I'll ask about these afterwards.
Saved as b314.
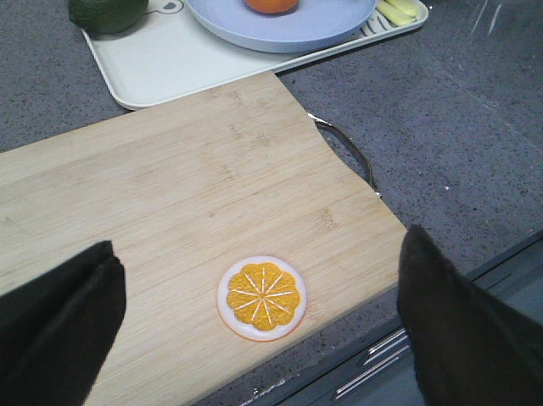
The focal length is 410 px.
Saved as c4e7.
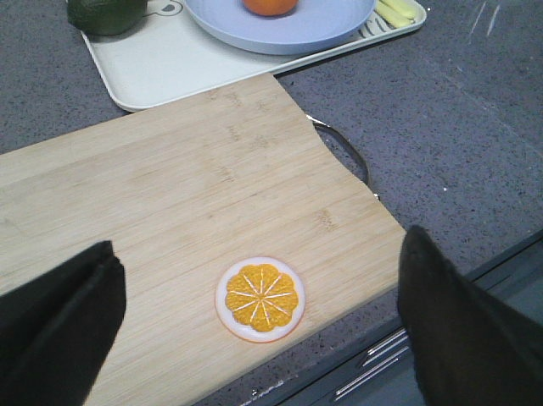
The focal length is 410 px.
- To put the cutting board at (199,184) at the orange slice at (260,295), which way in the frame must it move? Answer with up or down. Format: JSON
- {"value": "down"}
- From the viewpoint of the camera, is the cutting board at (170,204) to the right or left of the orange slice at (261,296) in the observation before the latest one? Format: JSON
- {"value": "left"}
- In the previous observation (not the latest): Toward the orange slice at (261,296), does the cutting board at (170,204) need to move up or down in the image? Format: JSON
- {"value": "down"}
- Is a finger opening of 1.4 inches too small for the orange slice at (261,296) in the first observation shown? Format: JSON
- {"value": true}
